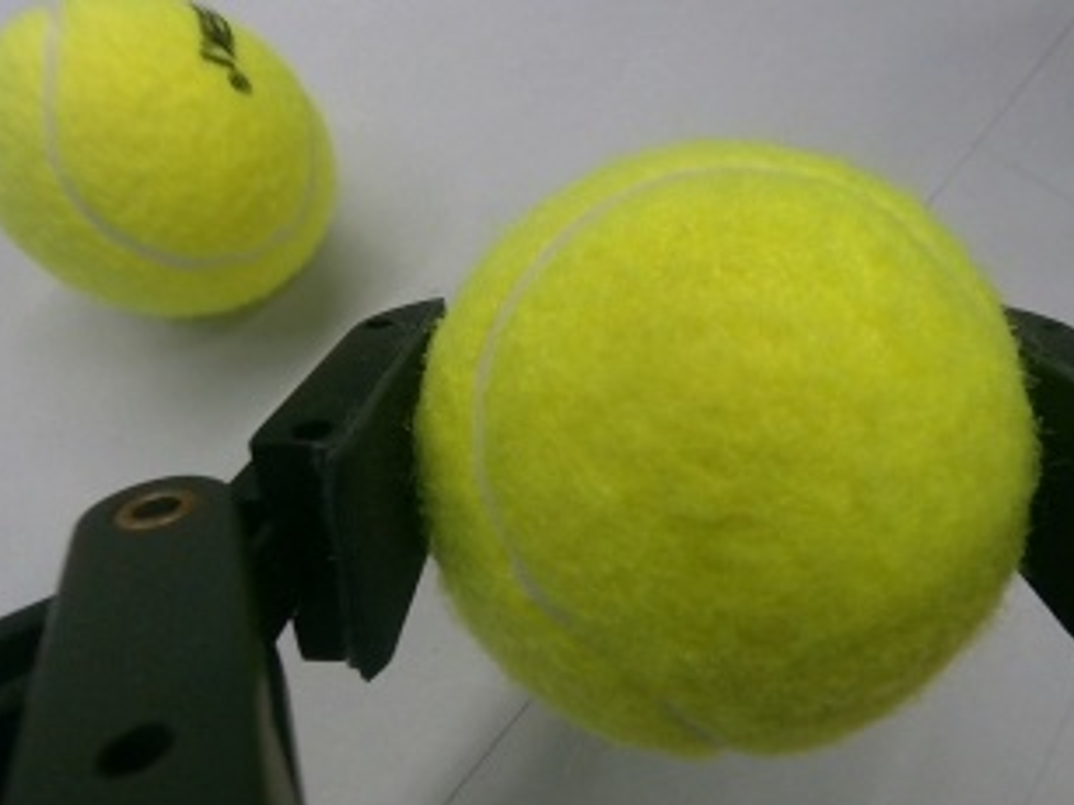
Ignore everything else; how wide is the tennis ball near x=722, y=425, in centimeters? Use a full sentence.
The true width of the tennis ball near x=722, y=425 is 6.8 centimeters.
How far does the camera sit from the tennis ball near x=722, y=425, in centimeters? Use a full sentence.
From the viewpoint of this photo, the tennis ball near x=722, y=425 is 7.1 centimeters away.
